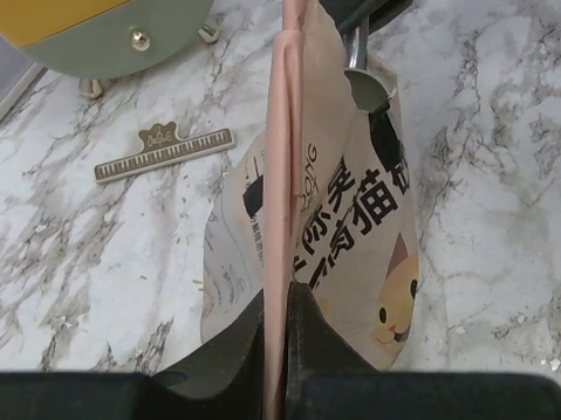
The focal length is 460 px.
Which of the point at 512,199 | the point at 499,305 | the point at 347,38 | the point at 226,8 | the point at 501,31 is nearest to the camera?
the point at 347,38

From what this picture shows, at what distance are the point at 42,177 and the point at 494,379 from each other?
1.808ft

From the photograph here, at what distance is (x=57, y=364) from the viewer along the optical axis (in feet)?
1.27

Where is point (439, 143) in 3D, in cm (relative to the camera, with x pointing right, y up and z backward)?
(15.1, 6.3, -43.0)

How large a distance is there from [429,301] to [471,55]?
282mm

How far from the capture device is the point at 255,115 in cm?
49.5

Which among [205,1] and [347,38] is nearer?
[347,38]

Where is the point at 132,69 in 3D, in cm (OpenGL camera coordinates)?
(-16.7, 15.9, -53.9)

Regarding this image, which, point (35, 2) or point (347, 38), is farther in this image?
point (35, 2)

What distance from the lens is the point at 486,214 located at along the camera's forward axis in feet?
1.25

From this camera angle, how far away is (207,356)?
0.281ft

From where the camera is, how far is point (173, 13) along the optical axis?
20.06 inches

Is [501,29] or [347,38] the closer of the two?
[347,38]

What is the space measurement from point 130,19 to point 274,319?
47.2 cm

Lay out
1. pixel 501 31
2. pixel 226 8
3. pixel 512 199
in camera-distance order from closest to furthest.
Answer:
pixel 512 199 < pixel 501 31 < pixel 226 8

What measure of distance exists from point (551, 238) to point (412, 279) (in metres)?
0.17

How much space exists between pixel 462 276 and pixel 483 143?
0.455 feet

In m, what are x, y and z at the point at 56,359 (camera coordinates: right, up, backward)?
(-0.189, -0.127, -0.390)

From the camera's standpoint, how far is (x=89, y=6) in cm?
46.8

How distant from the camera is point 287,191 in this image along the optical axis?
0.12 meters

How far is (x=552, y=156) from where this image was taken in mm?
399

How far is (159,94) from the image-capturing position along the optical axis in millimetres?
543
